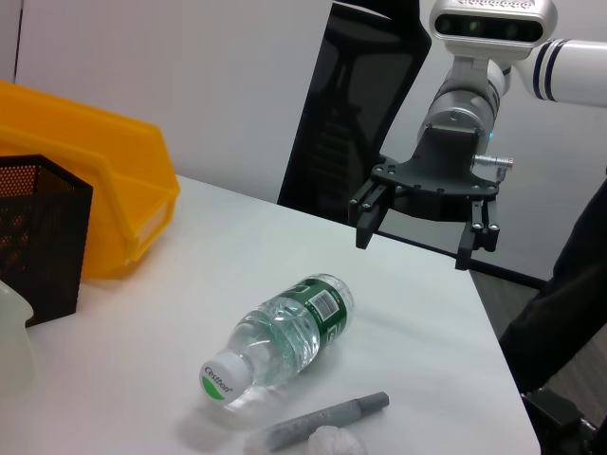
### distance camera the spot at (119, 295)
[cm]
51 cm.

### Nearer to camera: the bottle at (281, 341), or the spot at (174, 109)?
The bottle at (281, 341).

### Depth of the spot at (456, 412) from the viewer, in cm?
48 cm.

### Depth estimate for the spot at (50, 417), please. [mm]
363 mm.

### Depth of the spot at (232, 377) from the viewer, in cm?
38 cm.

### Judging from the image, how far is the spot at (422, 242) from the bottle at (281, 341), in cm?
232 cm.

